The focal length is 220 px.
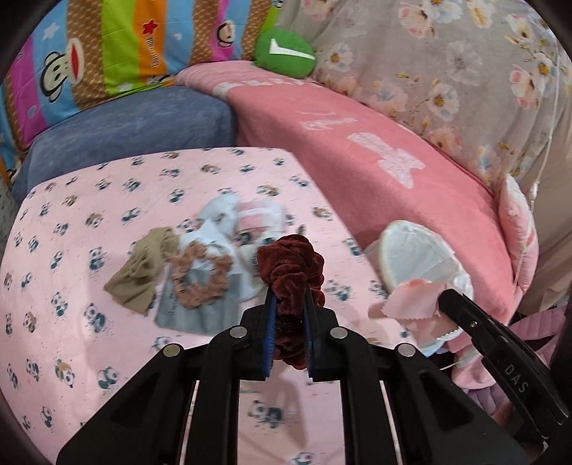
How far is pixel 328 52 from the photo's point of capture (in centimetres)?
86.1

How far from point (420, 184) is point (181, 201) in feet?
1.798

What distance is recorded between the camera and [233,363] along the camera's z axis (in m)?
0.060

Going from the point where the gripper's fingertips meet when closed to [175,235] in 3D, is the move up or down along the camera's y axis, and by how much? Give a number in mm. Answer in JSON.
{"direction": "up", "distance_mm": 33}

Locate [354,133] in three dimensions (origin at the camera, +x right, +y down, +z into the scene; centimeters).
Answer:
(18.1, -28.9, 56.7)

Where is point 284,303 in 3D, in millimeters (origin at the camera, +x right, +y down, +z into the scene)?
(-4, 34, 106)

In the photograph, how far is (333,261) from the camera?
310 millimetres

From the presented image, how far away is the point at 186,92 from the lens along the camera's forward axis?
0.640 m

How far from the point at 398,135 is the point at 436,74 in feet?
1.323

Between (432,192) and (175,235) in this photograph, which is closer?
(175,235)

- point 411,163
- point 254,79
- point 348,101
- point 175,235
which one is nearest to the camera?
point 175,235

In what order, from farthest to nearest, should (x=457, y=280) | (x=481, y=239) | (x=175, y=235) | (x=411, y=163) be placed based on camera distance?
(x=411, y=163) > (x=481, y=239) > (x=457, y=280) > (x=175, y=235)

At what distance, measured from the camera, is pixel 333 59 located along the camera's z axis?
868 millimetres

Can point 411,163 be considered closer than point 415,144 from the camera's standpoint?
Yes

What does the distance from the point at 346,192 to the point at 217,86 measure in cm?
59.1

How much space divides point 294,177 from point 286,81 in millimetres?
692

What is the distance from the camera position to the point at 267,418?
16.1cm

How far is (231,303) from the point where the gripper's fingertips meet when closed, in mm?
117

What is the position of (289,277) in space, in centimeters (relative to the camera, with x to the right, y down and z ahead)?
(-0.1, 2.2, 10.9)

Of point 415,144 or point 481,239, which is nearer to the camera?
point 481,239

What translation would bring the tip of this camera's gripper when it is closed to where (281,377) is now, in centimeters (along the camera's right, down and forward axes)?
(-0.9, 11.3, 6.3)

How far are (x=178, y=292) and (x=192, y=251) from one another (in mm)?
48

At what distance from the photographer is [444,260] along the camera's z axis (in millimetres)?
403

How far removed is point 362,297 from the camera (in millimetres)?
282

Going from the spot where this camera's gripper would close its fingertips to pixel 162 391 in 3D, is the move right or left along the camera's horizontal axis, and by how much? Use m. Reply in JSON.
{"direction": "left", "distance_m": 0.037}

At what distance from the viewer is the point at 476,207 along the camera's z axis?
552 mm

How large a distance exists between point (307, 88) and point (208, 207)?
832 millimetres
